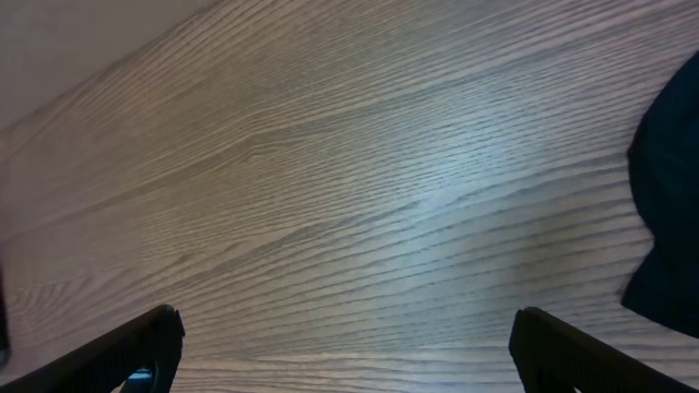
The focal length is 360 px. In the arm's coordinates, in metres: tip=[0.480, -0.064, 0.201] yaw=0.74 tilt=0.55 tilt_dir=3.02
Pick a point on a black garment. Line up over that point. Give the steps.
Black garment: at (661, 295)
Going straight down, the gripper lands at: (443, 234)
Gap right in the image ≈ 0.140 m
Gap up in the image ≈ -0.032 m
Image right, in the arm's axes = (cos(yaw), sin(yaw)) = (cos(0.74), sin(0.74)) = (0.738, 0.674)
Image up, in the arm's axes = (-sin(yaw), cos(yaw)) = (-0.674, 0.738)
Move = gap right × image right + gap up × image up = 0.140 × (0.738, 0.674) + (-0.032) × (-0.674, 0.738) = (0.125, 0.071) m
Goal = tip + move = (0.480, -0.064) + (0.125, 0.071) = (0.605, 0.007) m
Length of the move = √(0.125² + 0.071²) = 0.144 m
Lined up to begin with (within 0.02 m)? 0.144 ≥ 0.02, so no
